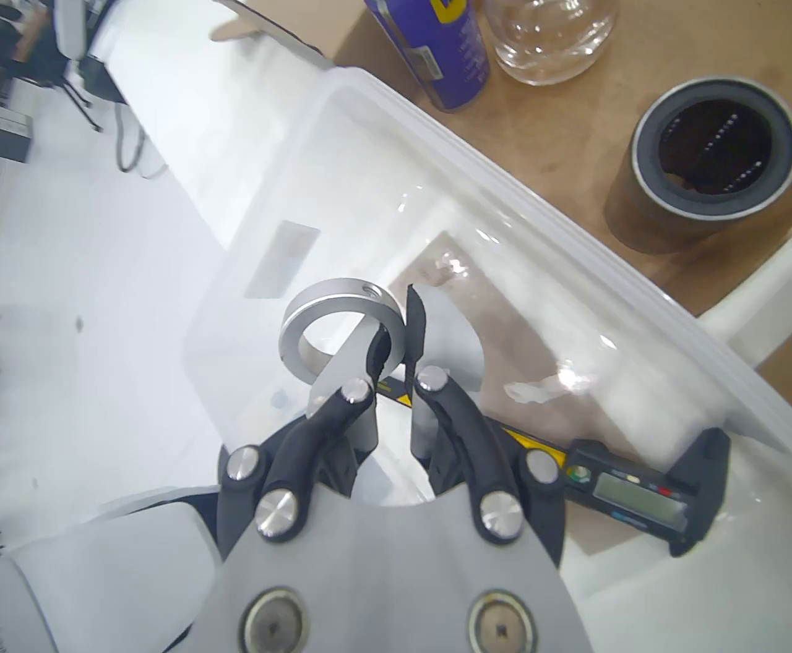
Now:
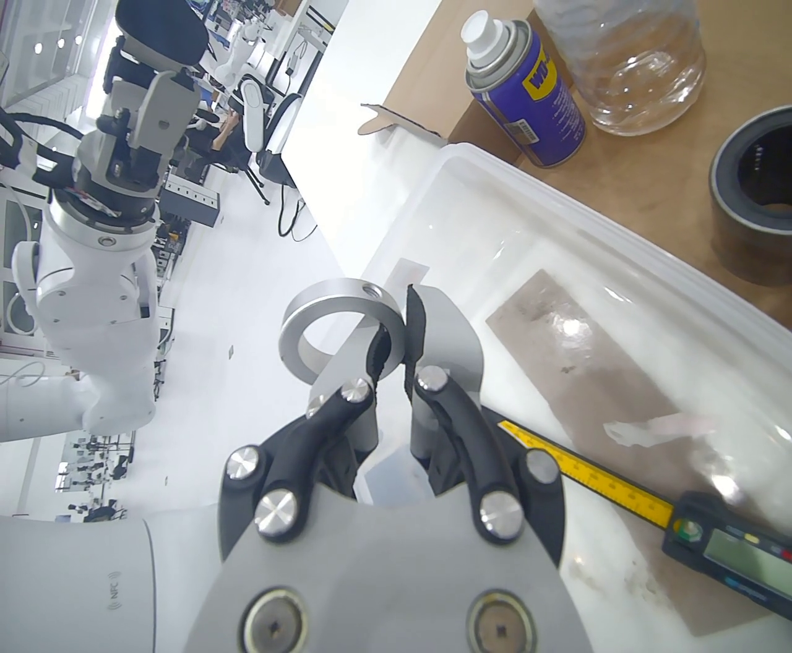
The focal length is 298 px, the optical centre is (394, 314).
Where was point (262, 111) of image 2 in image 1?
[81, 4]
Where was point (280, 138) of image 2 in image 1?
[108, 39]
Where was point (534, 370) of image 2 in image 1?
hidden
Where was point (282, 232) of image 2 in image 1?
[123, 166]
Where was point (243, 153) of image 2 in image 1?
[57, 61]
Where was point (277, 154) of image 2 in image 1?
[103, 63]
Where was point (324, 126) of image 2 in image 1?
[164, 26]
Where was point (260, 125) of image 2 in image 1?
[80, 22]
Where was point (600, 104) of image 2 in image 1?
[507, 40]
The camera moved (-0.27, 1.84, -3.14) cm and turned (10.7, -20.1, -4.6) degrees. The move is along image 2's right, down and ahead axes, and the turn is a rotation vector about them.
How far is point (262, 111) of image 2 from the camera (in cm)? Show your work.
Same point in image 1: (81, 4)
Lens distortion: too large to triangulate
Depth ≈ 237.0 cm
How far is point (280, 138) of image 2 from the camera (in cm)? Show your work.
Same point in image 1: (108, 39)
Lens distortion: too large to triangulate
Depth ≈ 233.5 cm
